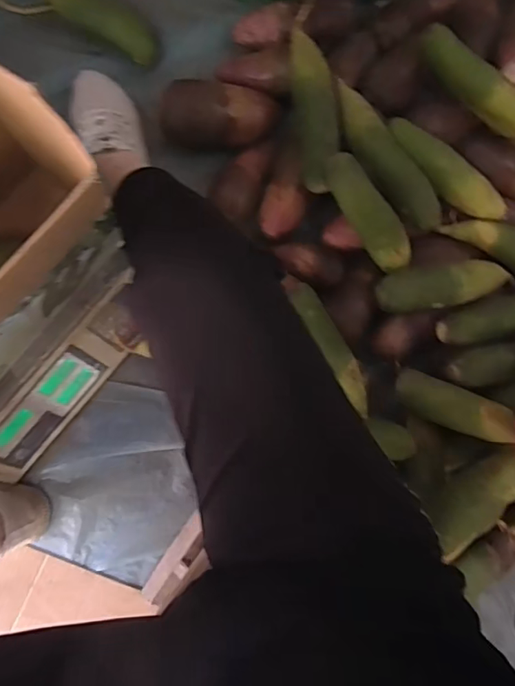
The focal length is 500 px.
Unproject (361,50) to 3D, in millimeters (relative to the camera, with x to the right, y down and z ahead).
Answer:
(154, -434, 733)

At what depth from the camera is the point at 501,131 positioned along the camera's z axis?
730 millimetres

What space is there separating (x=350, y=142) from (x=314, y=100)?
70 mm

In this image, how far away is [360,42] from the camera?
727 mm

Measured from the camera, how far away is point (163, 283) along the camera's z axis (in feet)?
1.259

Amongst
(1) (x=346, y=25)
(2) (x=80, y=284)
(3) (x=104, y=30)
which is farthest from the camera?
(1) (x=346, y=25)

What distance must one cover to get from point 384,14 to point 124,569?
2.902ft

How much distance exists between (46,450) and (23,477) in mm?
46

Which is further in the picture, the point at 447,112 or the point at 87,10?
the point at 447,112

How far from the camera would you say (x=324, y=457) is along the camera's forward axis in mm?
448

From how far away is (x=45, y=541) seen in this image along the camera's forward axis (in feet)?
2.267

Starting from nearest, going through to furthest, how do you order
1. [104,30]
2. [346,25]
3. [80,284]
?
[80,284] < [104,30] < [346,25]

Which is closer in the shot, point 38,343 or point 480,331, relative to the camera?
point 38,343

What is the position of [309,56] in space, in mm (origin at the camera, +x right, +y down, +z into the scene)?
(65, -364, 626)

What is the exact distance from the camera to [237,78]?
699mm

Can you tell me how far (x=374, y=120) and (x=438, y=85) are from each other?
0.518 feet

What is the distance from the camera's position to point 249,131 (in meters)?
0.686

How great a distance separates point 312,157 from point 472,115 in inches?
10.72

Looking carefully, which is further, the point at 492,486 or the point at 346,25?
the point at 346,25

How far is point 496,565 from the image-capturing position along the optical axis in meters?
0.722

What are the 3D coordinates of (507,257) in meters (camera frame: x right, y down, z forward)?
(0.358, -0.123, 0.721)

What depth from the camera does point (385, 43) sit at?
72.4 cm

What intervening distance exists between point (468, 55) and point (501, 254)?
10.80 inches
